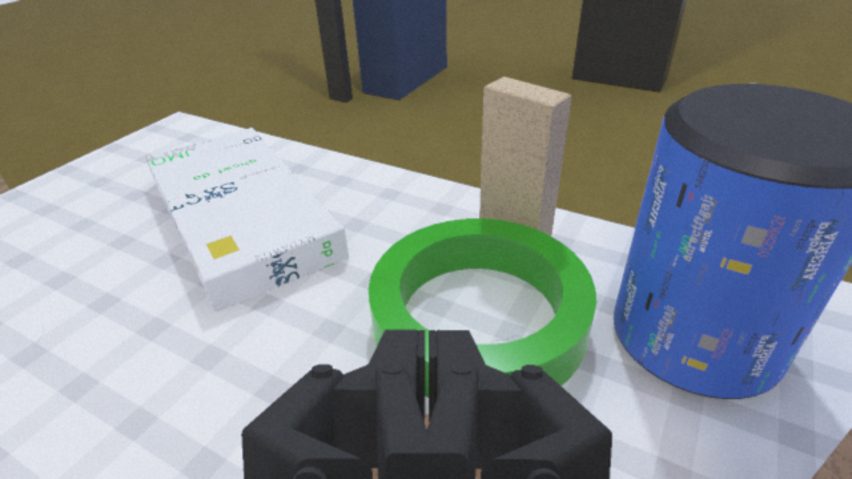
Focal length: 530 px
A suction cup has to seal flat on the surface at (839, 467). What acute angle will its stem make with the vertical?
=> about 90°
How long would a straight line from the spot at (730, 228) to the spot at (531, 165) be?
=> about 107 millimetres
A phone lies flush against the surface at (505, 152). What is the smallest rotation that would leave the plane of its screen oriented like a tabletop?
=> about 90°
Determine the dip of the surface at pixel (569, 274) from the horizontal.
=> about 1°
